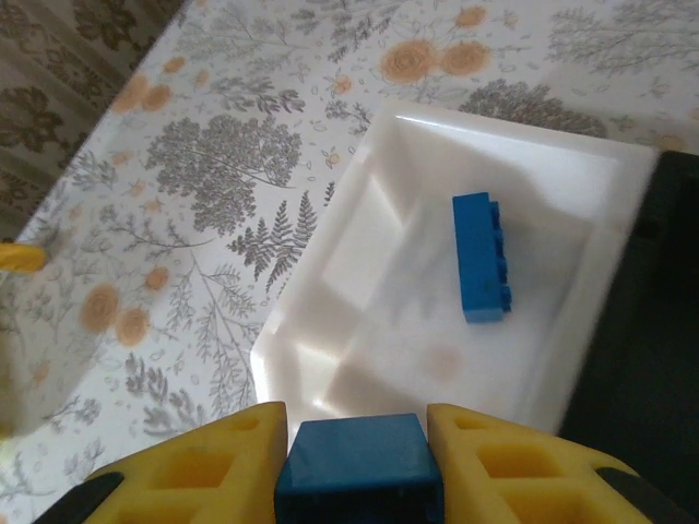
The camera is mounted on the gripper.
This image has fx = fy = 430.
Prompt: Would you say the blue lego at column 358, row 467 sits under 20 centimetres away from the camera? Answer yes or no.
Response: yes

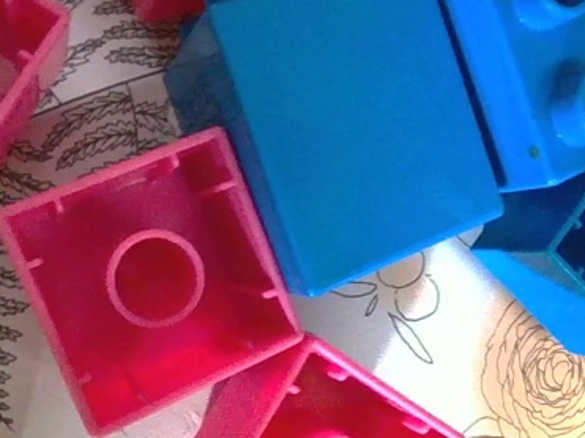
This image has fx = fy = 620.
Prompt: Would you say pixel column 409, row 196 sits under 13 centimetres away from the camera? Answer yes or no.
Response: yes

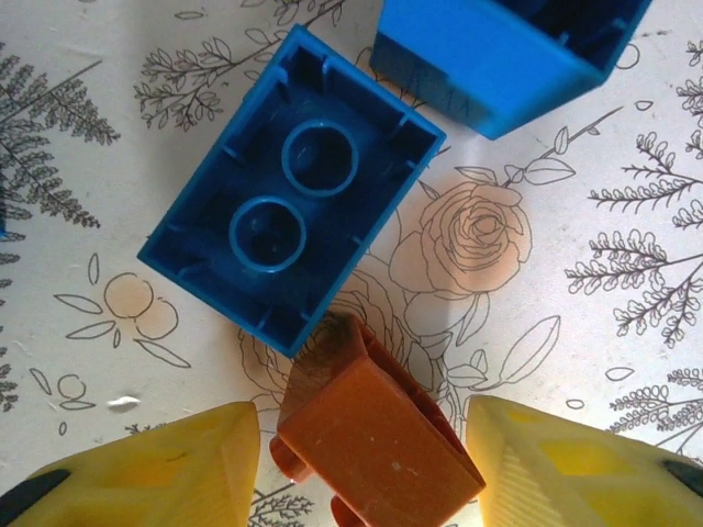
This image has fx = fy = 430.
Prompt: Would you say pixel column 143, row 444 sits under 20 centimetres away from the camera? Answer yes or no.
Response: yes

